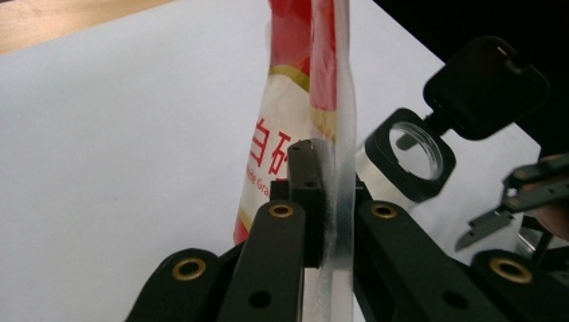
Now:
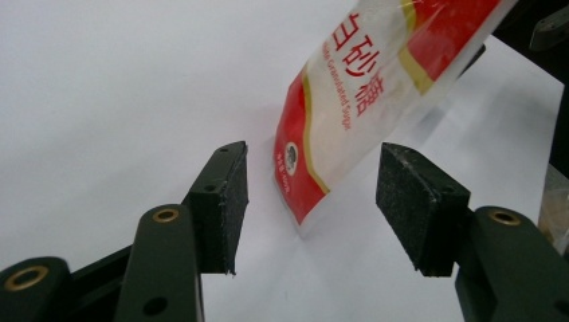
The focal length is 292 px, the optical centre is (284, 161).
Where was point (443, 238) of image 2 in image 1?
on the gripper
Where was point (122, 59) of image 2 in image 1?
[38, 184]
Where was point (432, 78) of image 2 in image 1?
moved
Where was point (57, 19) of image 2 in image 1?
out of view
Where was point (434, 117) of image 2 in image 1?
hidden
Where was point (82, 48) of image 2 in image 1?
out of view
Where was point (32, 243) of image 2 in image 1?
out of view
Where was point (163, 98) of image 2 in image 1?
[84, 236]
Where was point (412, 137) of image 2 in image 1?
hidden
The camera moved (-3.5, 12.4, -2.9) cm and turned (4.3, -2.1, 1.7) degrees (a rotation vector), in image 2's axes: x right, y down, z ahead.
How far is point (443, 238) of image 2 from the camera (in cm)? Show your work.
Match in image 1: it moves with the camera, so can't triangulate
Depth ≈ 7.6 cm
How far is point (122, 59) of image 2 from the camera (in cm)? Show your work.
Match in image 1: (38, 184)
Lens distortion: small
With the camera's turn undone = (38, 184) rotated by (-4.3, 2.1, -1.7) degrees = (55, 212)
Parallax in y = 212 - 59 = 153 px
Pixels from centre = 212 - 161 = 51 px
Depth = (focal length · move down - pixels from centre · move ahead) / parallax = (292 · 12.4 - 51 · (-2.9)) / 153 = (3620.8 - (-147.9)) / 153 = 3768.7 / 153 = 24.6 cm
